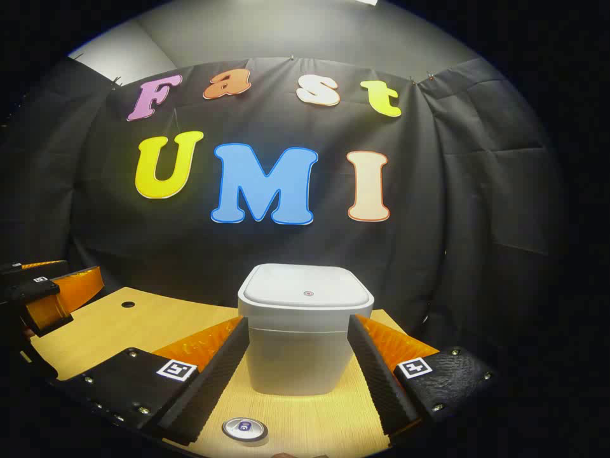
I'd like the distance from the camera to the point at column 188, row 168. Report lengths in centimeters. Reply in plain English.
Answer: I'd estimate 59.4 centimeters.
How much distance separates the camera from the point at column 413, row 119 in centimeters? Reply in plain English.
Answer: It's roughly 67.5 centimeters from the lens.
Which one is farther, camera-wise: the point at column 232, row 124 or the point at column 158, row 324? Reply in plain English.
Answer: That's the point at column 232, row 124.
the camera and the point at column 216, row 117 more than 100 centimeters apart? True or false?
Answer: False
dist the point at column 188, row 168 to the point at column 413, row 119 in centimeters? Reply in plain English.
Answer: It comes to 94.9 centimeters.
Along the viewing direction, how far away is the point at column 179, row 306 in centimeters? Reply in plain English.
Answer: Maybe 57.0 centimeters.
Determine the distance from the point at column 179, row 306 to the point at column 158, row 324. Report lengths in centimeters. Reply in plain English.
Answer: Just about 14.2 centimeters.
